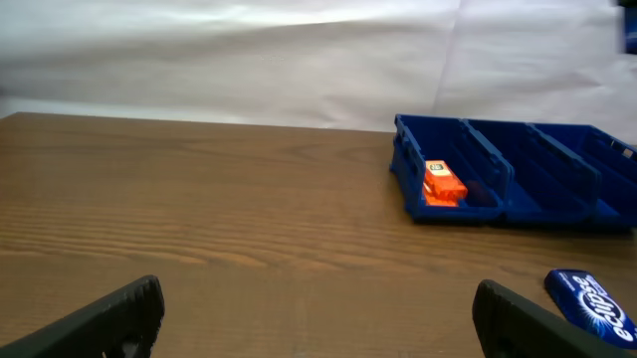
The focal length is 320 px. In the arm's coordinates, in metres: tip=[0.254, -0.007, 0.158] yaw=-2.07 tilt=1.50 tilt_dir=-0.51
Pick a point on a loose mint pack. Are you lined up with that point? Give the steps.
Loose mint pack: pixel (587, 302)
Going straight down, the gripper lands: below the image
Offset right in the image ~ 0.237 m
Offset up in the image ~ 0.131 m
Image right, in the arm's axes = (cos(yaw), sin(yaw)) = (cos(-2.07), sin(-2.07)) = (-0.479, -0.878)
Image up, in the arm's axes = (-sin(yaw), cos(yaw)) = (0.878, -0.479)
Move = offset right * image right + offset up * image up = 0.237 * (-0.479, -0.878) + 0.131 * (0.878, -0.479) = (0.001, -0.271) m
Target = tip + move = (0.254, -0.007) + (0.001, -0.271) = (0.255, -0.278) m
Distance to move = sqrt(0.001**2 + (-0.271)**2) = 0.271 m
Lined up (within 0.02 m)? 0.271 >= 0.02, so no
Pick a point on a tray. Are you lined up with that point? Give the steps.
Tray: pixel (498, 179)
Going straight down, the gripper lands: below the image
Offset right in the image ~ 0.203 m
Offset up in the image ~ 0.262 m
Image right, in the arm's axes = (cos(yaw), sin(yaw)) = (cos(-2.07), sin(-2.07)) = (-0.479, -0.878)
Image up, in the arm's axes = (-sin(yaw), cos(yaw)) = (0.878, -0.479)
Move = offset right * image right + offset up * image up = 0.203 * (-0.479, -0.878) + 0.262 * (0.878, -0.479) = (0.133, -0.304) m
Target = tip + move = (0.254, -0.007) + (0.133, -0.304) = (0.387, -0.311) m
Distance to move = sqrt(0.133**2 + (-0.304)**2) = 0.332 m
Lined up (within 0.02 m)? 0.332 >= 0.02, so no
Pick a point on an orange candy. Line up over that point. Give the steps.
Orange candy: pixel (443, 184)
Going straight down, the gripper lands: below the image
Offset right in the image ~ 0.149 m
Offset up in the image ~ 0.275 m
Image right, in the arm's axes = (cos(yaw), sin(yaw)) = (cos(-2.07), sin(-2.07)) = (-0.479, -0.878)
Image up, in the arm's axes = (-sin(yaw), cos(yaw)) = (0.878, -0.479)
Move = offset right * image right + offset up * image up = 0.149 * (-0.479, -0.878) + 0.275 * (0.878, -0.479) = (0.170, -0.263) m
Target = tip + move = (0.254, -0.007) + (0.170, -0.263) = (0.424, -0.270) m
Distance to move = sqrt(0.170**2 + (-0.263)**2) = 0.313 m
Already lined up (within 0.02 m)? 0.313 >= 0.02, so no
